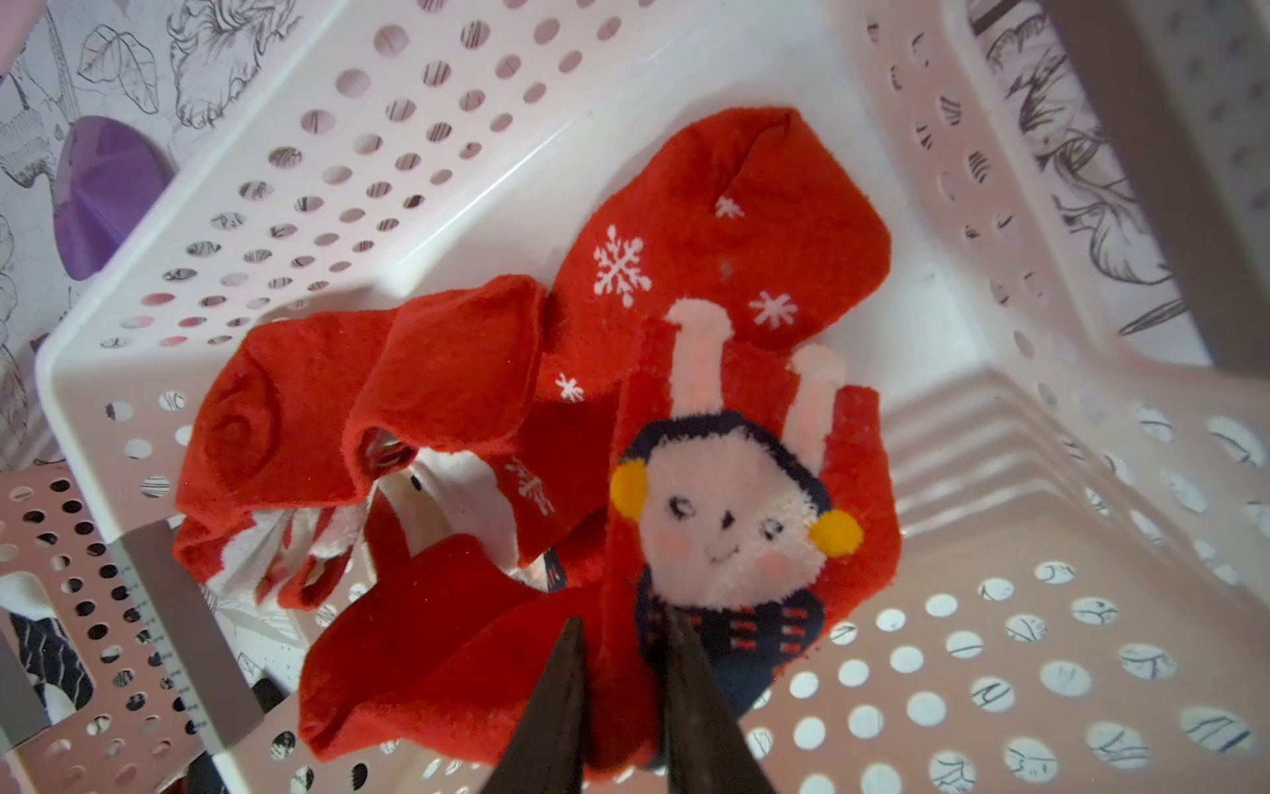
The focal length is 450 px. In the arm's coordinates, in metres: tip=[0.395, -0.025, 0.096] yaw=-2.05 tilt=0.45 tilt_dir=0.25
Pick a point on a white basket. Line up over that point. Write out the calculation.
White basket: pixel (620, 88)
Where the gripper would land: (625, 643)
Error right in the image ≈ -0.028 m
Error up in the image ≈ 0.139 m
Image right, in the arm's axes = (cos(yaw), sin(yaw)) = (cos(-2.05), sin(-2.05)) = (-0.461, -0.887)
Image up, in the arm's axes = (-sin(yaw), cos(yaw)) = (0.887, -0.461)
Move = error right × image right + error up × image up = -0.028 × (-0.461, -0.887) + 0.139 × (0.887, -0.461) = (0.136, -0.039) m
Target = tip + move = (0.395, -0.025) + (0.136, -0.039) = (0.531, -0.064) m
Distance to move = √(0.136² + (-0.039)²) = 0.141 m
Lined up to begin with (within 0.02 m)? 0.141 ≥ 0.02, so no
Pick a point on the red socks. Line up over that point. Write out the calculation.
Red socks: pixel (721, 226)
Where the gripper would land: (625, 643)
Error right in the image ≈ 0.011 m
Error up in the image ≈ 0.090 m
Image right, in the arm's axes = (cos(yaw), sin(yaw)) = (cos(-2.05), sin(-2.05)) = (-0.461, -0.887)
Image up, in the arm's axes = (-sin(yaw), cos(yaw)) = (0.887, -0.461)
Move = error right × image right + error up × image up = 0.011 × (-0.461, -0.887) + 0.090 × (0.887, -0.461) = (0.075, -0.051) m
Target = tip + move = (0.395, -0.025) + (0.075, -0.051) = (0.470, -0.076) m
Distance to move = √(0.075² + (-0.051)²) = 0.091 m
Lined up to begin with (within 0.02 m)? 0.091 ≥ 0.02, so no
